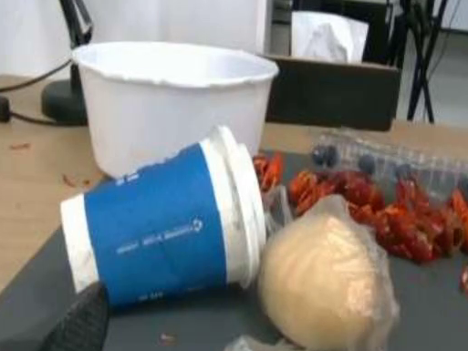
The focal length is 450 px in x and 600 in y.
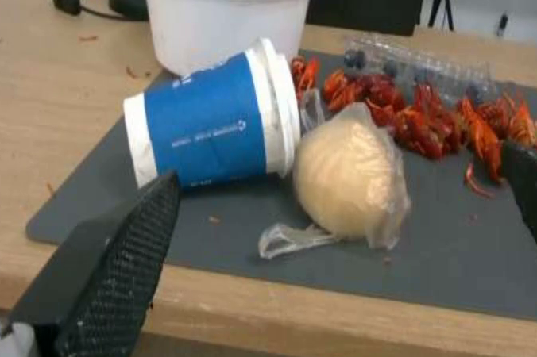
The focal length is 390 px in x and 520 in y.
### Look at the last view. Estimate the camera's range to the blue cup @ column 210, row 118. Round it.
0.29 m

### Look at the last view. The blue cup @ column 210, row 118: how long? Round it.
0.13 m

